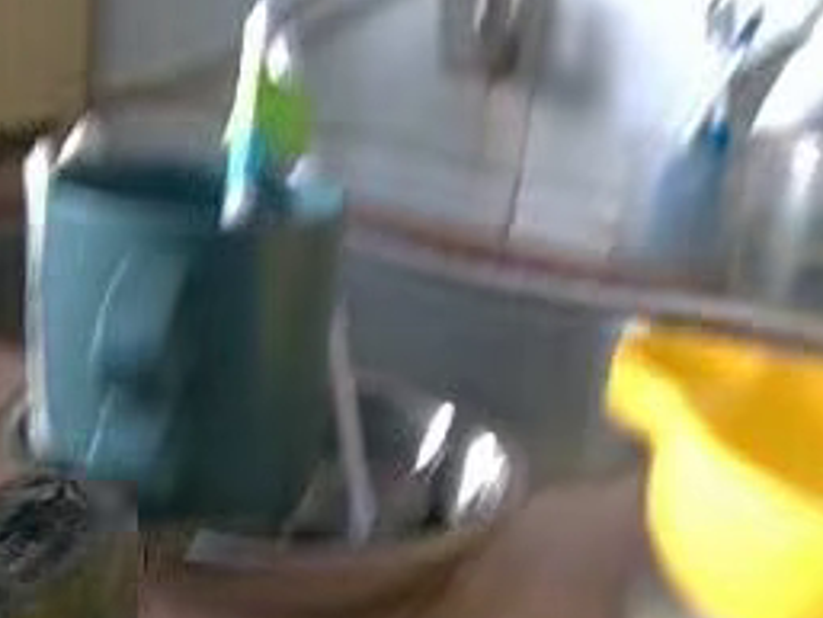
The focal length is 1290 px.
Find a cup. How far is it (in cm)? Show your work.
Location: (177, 328)
Edges: (26, 332), (323, 351)
Size in pixels = √((323 - 26)² + (351 - 332)²) = 298 px
Actual size ≈ 7.4 cm
Depth = focal length · actual size / size in pixels = 1290 · 7.4 / 298 = 32.0 cm
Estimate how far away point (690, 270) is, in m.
0.725
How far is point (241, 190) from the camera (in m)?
0.360
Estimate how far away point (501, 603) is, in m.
0.353
